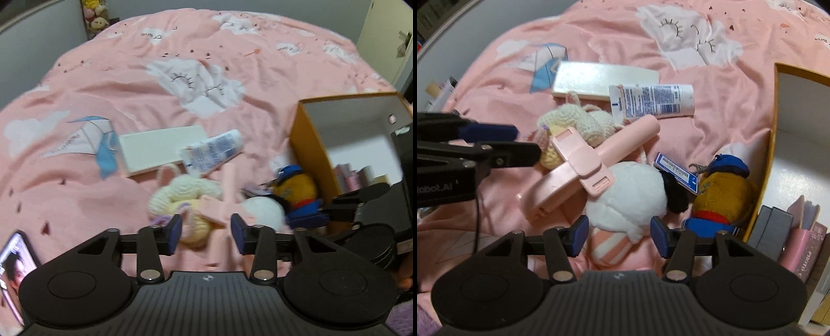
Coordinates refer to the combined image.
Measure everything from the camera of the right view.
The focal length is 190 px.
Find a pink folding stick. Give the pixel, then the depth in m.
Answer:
(593, 165), 0.179 m

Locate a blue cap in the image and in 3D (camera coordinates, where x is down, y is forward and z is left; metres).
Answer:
(729, 163), at (-0.010, 0.176, -0.112)

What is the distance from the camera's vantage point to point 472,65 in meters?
0.322

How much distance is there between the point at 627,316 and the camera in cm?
3.8

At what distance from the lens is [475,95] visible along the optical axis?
0.224m

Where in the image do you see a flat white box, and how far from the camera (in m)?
(603, 80), 0.256 m

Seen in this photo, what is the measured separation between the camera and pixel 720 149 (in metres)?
0.227

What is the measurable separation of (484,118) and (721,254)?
27.7cm

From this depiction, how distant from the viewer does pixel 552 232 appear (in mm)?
93

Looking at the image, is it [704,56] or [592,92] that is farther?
[704,56]

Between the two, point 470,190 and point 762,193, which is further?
point 762,193

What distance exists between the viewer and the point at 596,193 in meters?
0.177

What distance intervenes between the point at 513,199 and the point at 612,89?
190 millimetres

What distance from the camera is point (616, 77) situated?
0.843 feet

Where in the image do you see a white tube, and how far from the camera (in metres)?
[652, 104], 0.244 metres

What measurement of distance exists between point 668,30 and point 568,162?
0.332m

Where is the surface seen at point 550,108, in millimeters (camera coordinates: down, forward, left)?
(-93, 251, 98)

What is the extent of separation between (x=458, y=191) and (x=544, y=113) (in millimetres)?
194

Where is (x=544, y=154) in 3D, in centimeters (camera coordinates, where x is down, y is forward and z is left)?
(-2.2, 19.6, 8.1)

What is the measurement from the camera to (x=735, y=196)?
15.8 centimetres

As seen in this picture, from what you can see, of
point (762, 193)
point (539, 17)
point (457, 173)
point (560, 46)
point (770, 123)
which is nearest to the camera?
point (457, 173)

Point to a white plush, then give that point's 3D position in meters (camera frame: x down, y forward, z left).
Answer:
(625, 199), at (0.022, 0.173, -0.005)
